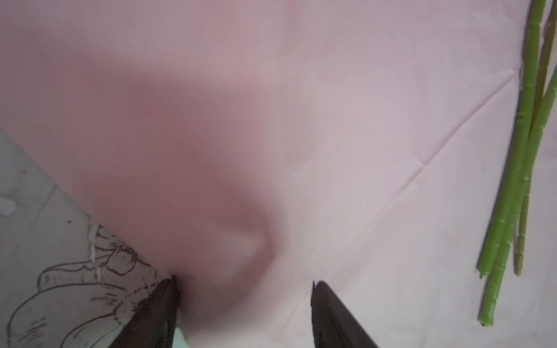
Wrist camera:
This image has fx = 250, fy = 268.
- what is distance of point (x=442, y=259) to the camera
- 0.17 m
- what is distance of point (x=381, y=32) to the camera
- 0.12 m
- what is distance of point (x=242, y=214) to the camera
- 0.11 m
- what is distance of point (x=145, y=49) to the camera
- 0.08 m
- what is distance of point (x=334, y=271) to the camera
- 0.13 m
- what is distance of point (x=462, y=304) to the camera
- 0.18 m
